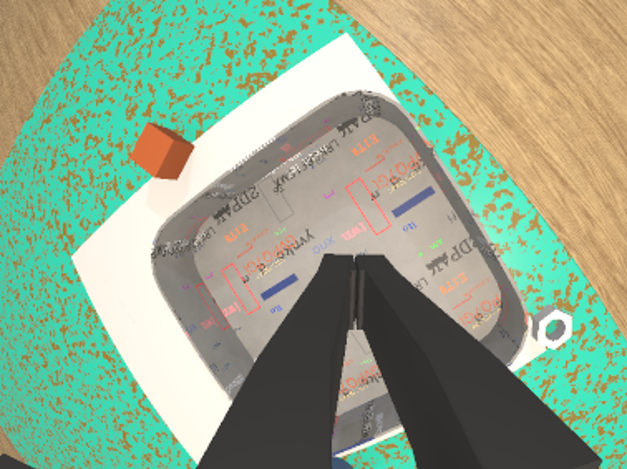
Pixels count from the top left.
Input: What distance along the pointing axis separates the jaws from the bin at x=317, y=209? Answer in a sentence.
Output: Depth-wise, along the approach, the bin at x=317, y=209 lies in front of the fingers by 6.1 in.
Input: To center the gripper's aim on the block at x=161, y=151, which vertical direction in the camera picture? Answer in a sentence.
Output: In the wrist camera image, pointing straight at the block at x=161, y=151 requires the gripper to move up.
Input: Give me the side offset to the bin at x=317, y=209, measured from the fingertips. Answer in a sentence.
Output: Seen from the wrist camera, the bin at x=317, y=209 is offset from the fingertips by 0.8 in left.
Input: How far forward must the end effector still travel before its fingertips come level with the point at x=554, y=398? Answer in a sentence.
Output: To be level with the point at x=554, y=398, the gripper must still advance 3.8 in.
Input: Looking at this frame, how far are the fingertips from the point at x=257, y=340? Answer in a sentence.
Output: From the end effector fingertips to the point at x=257, y=340 it is 8.0 in.
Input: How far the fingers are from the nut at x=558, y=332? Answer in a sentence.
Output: Right now, the nut at x=558, y=332 is 9.1 in from the gripper tips.
